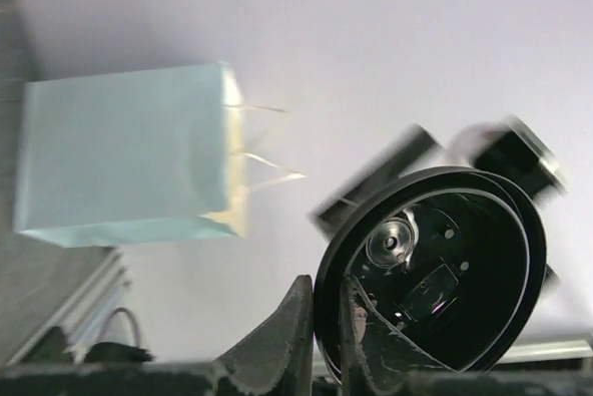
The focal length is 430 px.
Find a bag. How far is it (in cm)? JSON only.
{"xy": [134, 152], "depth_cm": 55.3}
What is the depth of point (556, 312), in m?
0.887
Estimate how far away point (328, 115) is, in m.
0.700
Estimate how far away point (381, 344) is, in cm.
8.5
